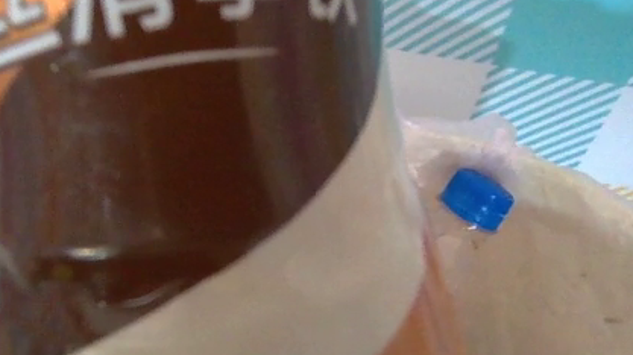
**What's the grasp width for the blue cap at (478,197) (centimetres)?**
3.0 cm

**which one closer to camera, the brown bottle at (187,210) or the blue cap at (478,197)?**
the brown bottle

